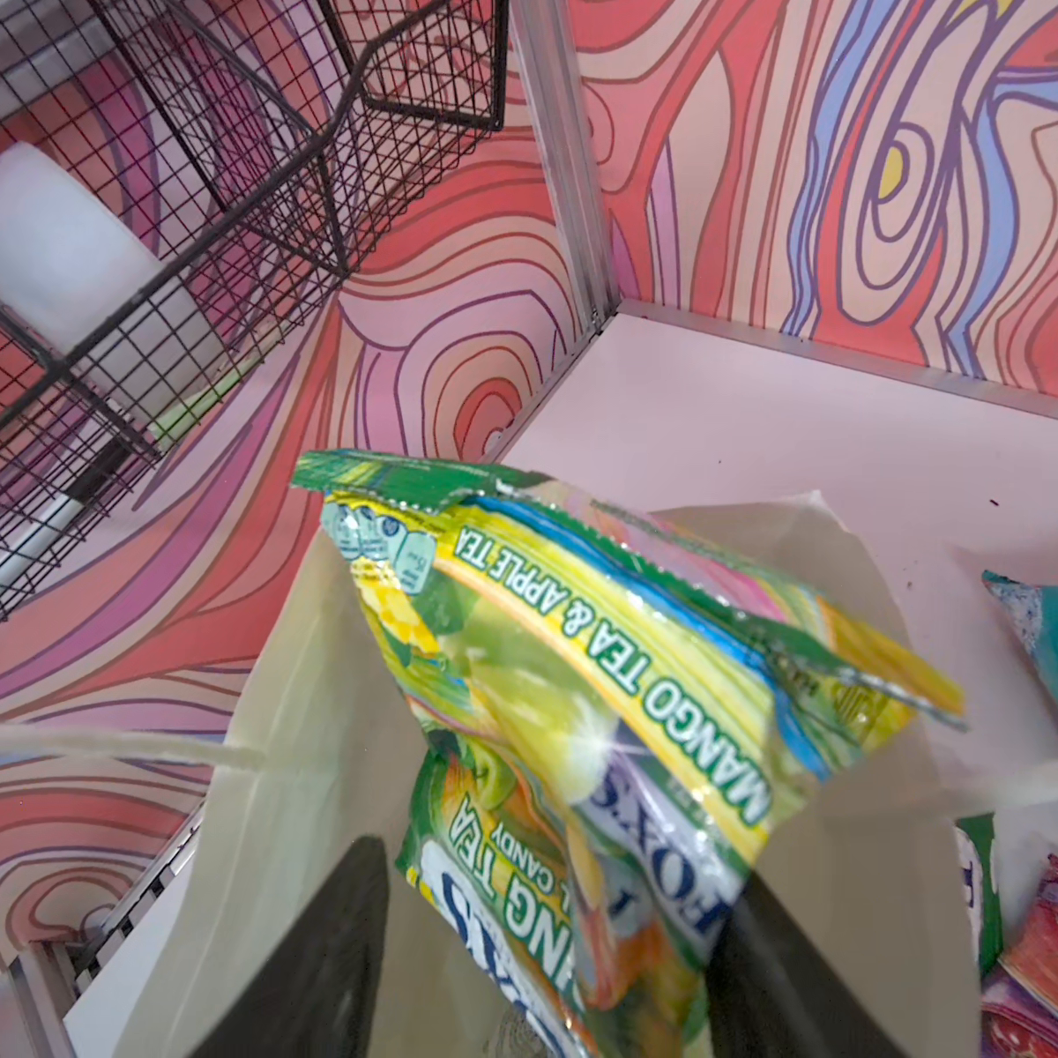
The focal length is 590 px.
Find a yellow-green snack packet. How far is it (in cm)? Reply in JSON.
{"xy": [642, 692], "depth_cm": 7.3}
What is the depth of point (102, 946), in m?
0.461
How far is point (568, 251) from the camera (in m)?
0.618
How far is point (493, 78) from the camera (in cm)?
29.8
